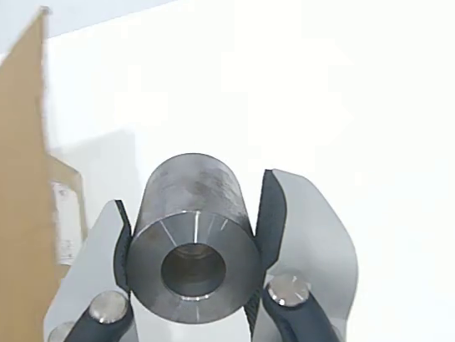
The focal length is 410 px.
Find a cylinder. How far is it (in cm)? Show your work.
Location: (193, 263)
Edges: (127, 257), (249, 223)
Size in pixels = sqrt((249 - 127)^2 + (257 - 223)^2) = 127 px
Actual size ≈ 3.4 cm
Distance from the camera = focal length * actual size / size in pixels = 410 * 3.4 / 127 = 11.0 cm
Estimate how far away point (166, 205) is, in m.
0.110
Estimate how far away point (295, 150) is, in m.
0.380
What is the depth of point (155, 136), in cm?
40.7
